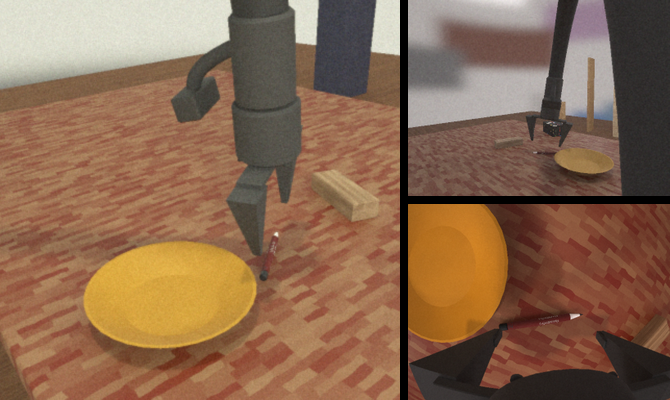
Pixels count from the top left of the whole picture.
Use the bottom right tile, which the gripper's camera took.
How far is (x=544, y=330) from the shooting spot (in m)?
0.18

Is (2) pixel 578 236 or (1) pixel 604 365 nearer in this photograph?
(2) pixel 578 236

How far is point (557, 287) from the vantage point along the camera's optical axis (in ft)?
0.55

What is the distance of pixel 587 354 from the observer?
0.20 metres

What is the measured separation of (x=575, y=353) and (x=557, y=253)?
0.410 ft

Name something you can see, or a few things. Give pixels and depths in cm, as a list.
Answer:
- pen [537, 321]: 16.5 cm
- block [653, 333]: 17.8 cm
- plate [444, 266]: 14.0 cm

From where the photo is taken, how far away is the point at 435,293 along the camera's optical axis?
0.478ft

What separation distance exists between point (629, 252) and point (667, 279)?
95 mm

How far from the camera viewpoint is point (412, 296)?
0.456 ft

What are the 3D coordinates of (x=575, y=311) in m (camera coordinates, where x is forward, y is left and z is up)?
(0.176, -0.042, -0.011)

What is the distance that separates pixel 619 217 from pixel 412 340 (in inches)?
12.24

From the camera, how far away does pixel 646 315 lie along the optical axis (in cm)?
19.4

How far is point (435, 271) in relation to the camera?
0.14 m

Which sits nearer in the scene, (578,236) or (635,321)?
(578,236)

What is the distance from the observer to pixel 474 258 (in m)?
0.14

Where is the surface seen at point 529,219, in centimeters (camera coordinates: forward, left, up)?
(14.4, 1.0, 8.5)

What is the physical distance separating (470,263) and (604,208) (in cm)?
16.3
